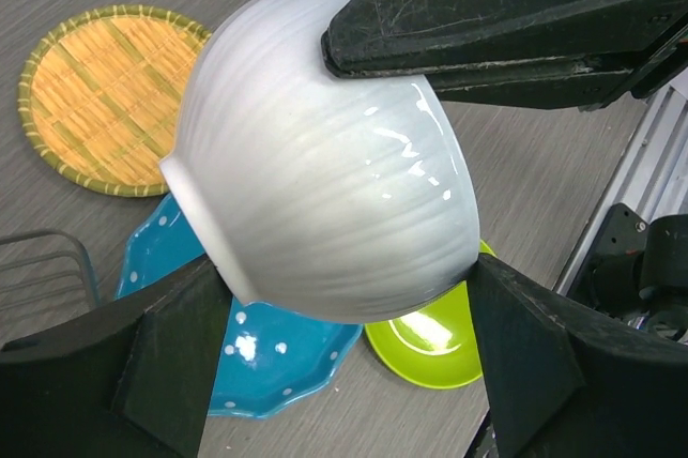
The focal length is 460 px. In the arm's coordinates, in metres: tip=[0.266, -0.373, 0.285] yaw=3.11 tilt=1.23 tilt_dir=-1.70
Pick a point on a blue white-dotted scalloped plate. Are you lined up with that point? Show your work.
Blue white-dotted scalloped plate: pixel (285, 350)
Spot straight below the gripper: (346, 259)
Offset right in the picture ≈ 0.015 m (measured in the arm's xy plane; from this camera angle, the point appears left of the landing spot)
Offset up in the picture ≈ -0.020 m
Picture right, in the arm's axes = (cos(yaw), sin(yaw)) = (cos(3.11), sin(3.11)) = (-1.000, 0.032)
Picture up, in the arm's axes = (-sin(yaw), cos(yaw)) = (-0.032, -1.000)
Move = offset right × picture right + offset up × picture up = 0.015 × (-1.000, 0.032) + (-0.020) × (-0.032, -1.000) = (-0.014, 0.020) m
Target = tip + move = (0.266, -0.373) + (-0.014, 0.020) = (0.252, -0.353) m
Length of the move = √((-0.014)² + 0.020²) = 0.024 m
Lined up (within 0.02 m)? 0.024 ≥ 0.02, so no
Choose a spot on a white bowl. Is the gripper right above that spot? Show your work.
White bowl: pixel (314, 168)
Spot straight below the gripper: (346, 259)
Offset right in the picture ≈ -0.019 m
Offset up in the picture ≈ 0.011 m
Picture right, in the arm's axes = (cos(yaw), sin(yaw)) = (cos(3.11), sin(3.11)) = (-1.000, 0.032)
Picture up, in the arm's axes = (-sin(yaw), cos(yaw)) = (-0.032, -1.000)
Move = offset right × picture right + offset up × picture up = -0.019 × (-1.000, 0.032) + 0.011 × (-0.032, -1.000) = (0.019, -0.012) m
Target = tip + move = (0.266, -0.373) + (0.019, -0.012) = (0.285, -0.385) m
Length of the move = √(0.019² + (-0.012)²) = 0.022 m
Lined up (within 0.02 m)? 0.022 ≥ 0.02, so no
